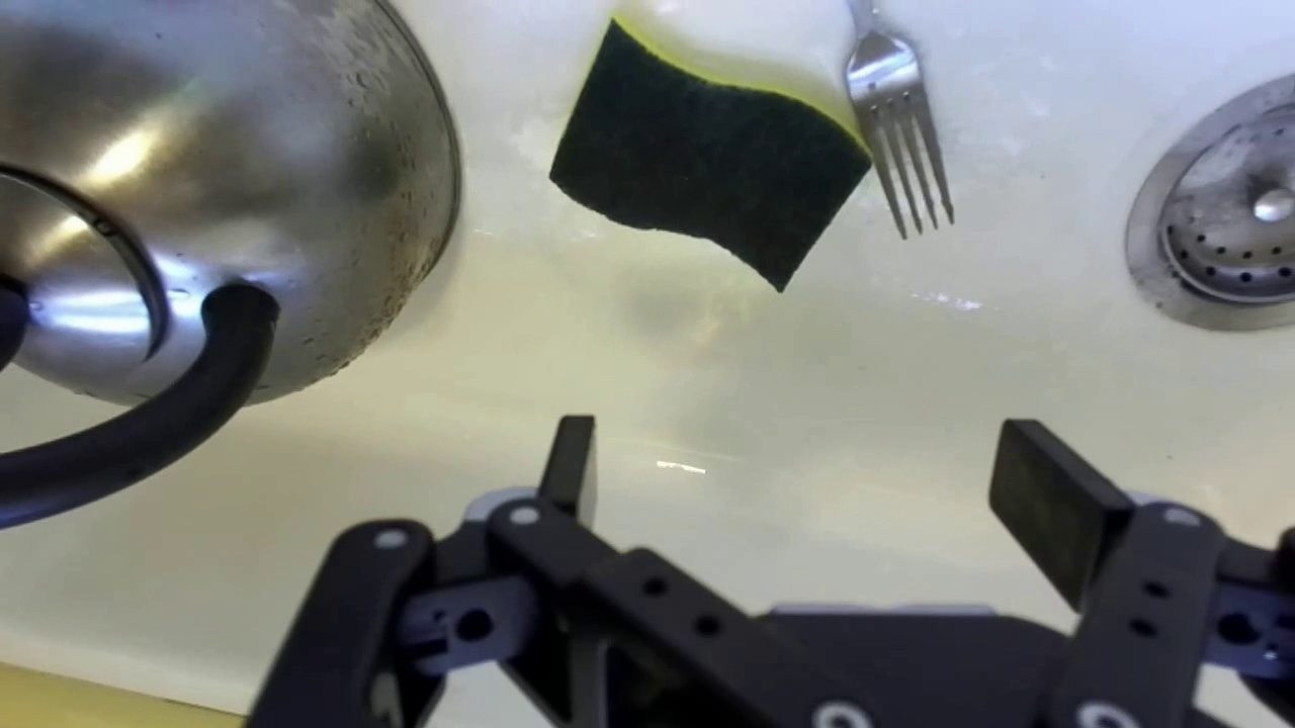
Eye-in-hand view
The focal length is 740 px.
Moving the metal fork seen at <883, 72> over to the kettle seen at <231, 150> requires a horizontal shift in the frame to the left.
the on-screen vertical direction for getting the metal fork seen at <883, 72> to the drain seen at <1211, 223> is down
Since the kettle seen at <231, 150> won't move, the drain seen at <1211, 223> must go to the left in the image to meet it.
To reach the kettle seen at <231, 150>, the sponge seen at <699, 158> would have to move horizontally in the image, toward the left.
